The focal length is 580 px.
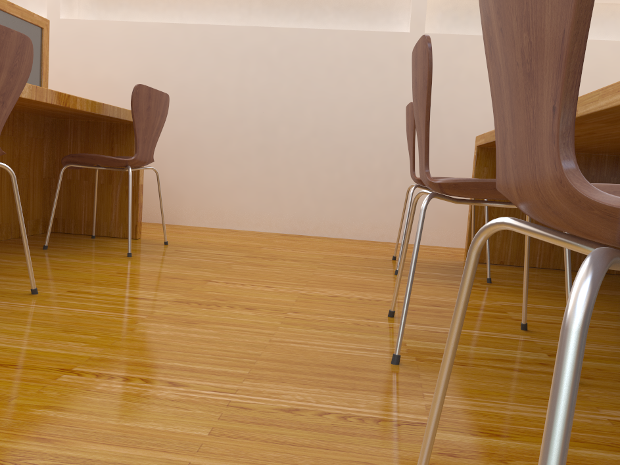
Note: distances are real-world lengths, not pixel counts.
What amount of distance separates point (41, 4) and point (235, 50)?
1.41m

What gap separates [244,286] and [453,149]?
1.90m

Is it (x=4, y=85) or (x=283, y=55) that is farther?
(x=283, y=55)

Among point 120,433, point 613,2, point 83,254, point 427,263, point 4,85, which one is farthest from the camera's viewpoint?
point 613,2

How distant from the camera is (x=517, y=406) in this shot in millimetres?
1046

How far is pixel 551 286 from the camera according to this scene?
7.58 feet

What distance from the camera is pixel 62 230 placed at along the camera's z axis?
2859mm

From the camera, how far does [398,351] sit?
1229 mm

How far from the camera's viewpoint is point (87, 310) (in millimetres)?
1480

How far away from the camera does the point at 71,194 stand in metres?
2.84

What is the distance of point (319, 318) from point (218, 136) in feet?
7.16

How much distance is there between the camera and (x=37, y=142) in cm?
270

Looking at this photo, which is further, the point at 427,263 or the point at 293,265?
the point at 427,263

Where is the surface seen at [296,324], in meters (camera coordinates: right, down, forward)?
(-0.04, 0.23, 1.49)

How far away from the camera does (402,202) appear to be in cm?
341

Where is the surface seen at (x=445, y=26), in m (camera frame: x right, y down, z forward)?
(0.81, -1.24, 3.50)

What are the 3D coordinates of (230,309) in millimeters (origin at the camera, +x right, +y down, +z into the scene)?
(-218, 210, 1597)

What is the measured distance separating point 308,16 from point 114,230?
5.87 ft

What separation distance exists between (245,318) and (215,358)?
33cm

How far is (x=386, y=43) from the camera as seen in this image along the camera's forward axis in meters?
3.33

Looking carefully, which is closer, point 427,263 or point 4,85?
point 4,85

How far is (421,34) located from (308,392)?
274 centimetres

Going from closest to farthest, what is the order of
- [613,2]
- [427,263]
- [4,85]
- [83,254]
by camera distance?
1. [4,85]
2. [83,254]
3. [427,263]
4. [613,2]
